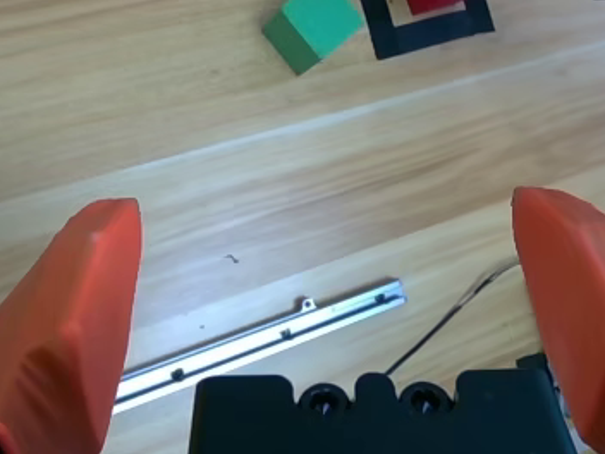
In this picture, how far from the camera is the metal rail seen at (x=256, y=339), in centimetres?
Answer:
about 41.0 cm
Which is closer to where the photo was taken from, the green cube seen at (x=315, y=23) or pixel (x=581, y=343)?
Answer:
pixel (x=581, y=343)
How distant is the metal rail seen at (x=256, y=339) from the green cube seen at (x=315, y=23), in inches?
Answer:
about 7.6 in
